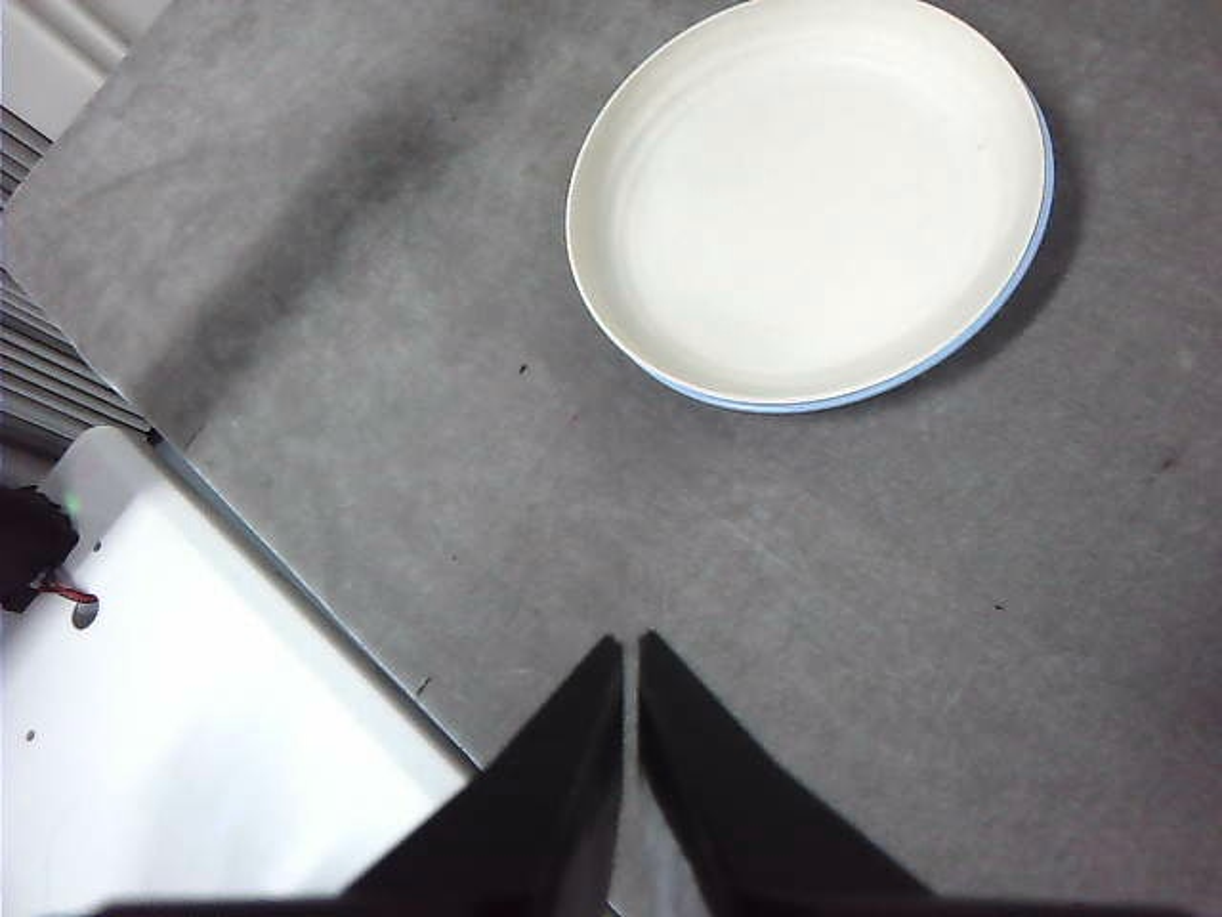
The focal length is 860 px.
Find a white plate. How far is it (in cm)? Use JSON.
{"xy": [812, 190], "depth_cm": 39.7}
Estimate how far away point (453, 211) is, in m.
0.483
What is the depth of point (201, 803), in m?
0.405
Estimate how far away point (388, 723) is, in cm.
38.5
